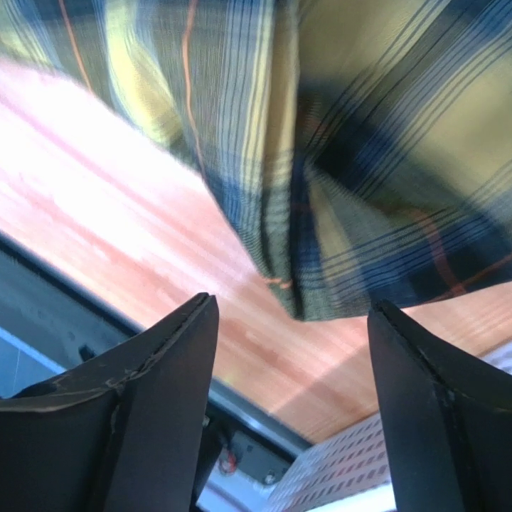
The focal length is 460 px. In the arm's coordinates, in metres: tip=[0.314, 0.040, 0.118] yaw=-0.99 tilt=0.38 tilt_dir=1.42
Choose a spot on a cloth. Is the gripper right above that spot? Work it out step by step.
Cloth: at (427, 139)
Spot straight below the gripper: (331, 217)
Offset right in the image ≈ 0.034 m
Offset up in the image ≈ 0.021 m
Image right, in the arm's axes = (cos(yaw), sin(yaw)) = (cos(-0.99), sin(-0.99)) = (0.549, -0.836)
Image up, in the arm's axes = (-sin(yaw), cos(yaw)) = (0.836, 0.549)
Move = offset right * image right + offset up * image up = 0.034 * (0.549, -0.836) + 0.021 * (0.836, 0.549) = (0.036, -0.017) m
New position = tip + move = (0.314, 0.040) + (0.036, -0.017) = (0.350, 0.023) m
Length of the move = sqrt(0.036^2 + (-0.017)^2) = 0.040 m
Lined up (within 0.02 m)? 0.040 >= 0.02, so no
